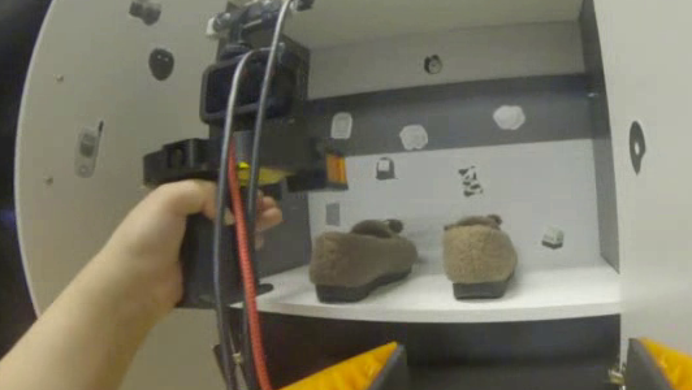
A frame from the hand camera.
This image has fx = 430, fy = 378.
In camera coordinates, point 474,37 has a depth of 66.7 centimeters.
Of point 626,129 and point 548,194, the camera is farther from point 548,194.
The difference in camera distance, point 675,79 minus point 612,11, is -10.9 centimeters.
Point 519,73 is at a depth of 63.3 centimeters.
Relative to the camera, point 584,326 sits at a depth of 56.8 centimeters.
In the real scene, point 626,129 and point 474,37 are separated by 47.0 centimeters, point to point.
